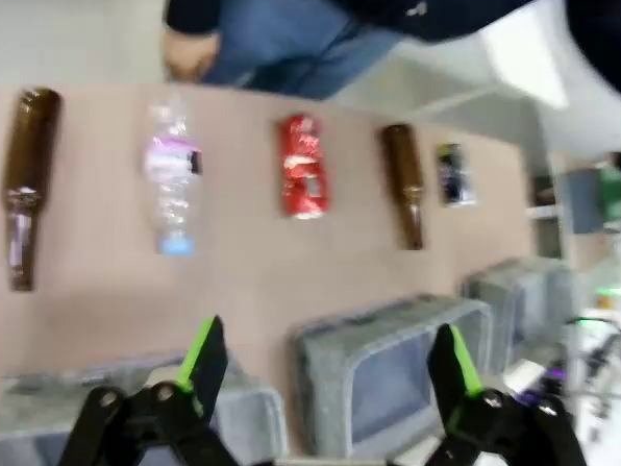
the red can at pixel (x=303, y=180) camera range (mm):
444
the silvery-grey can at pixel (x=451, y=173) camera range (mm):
630
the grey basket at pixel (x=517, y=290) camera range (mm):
567
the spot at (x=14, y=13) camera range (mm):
869
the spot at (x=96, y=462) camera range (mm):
65
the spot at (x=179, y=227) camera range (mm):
367
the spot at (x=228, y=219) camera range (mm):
434
